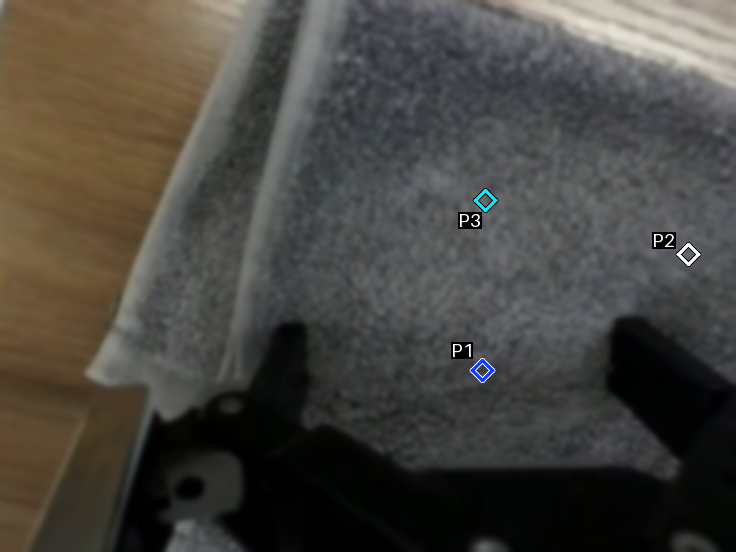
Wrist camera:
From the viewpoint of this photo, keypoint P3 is 15 centimetres away.
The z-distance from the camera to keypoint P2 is 16 centimetres.
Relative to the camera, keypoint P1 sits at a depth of 16 centimetres.
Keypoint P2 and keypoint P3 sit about 6 centimetres from each other.
